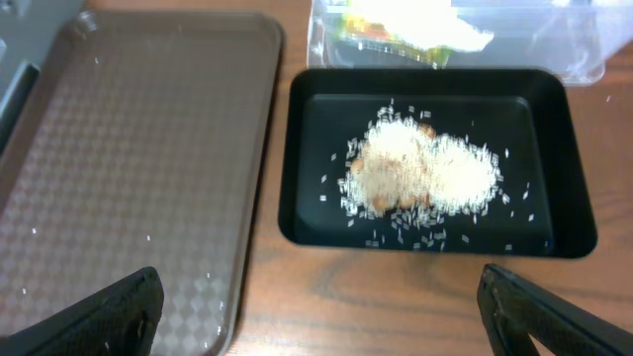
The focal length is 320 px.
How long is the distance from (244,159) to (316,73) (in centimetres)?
12.0

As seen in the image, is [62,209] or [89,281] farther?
[62,209]

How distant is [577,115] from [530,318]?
371 mm

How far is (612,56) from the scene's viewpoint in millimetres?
358

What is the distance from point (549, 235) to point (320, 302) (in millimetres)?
226

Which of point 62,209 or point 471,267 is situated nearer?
point 471,267

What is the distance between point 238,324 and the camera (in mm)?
302

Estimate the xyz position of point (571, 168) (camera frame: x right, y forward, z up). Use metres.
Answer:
(0.240, 0.296, 0.007)

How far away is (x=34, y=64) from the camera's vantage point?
1.283ft

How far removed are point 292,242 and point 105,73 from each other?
0.330 metres

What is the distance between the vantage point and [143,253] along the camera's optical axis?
0.328 meters

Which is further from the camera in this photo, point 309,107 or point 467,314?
point 309,107

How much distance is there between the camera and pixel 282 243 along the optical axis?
1.056 feet

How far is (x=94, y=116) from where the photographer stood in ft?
1.266

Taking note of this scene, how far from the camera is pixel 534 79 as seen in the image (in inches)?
12.58

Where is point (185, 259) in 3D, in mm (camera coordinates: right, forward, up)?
(-129, 322, -84)

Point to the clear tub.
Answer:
(580,44)

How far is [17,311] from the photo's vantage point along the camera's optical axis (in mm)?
319
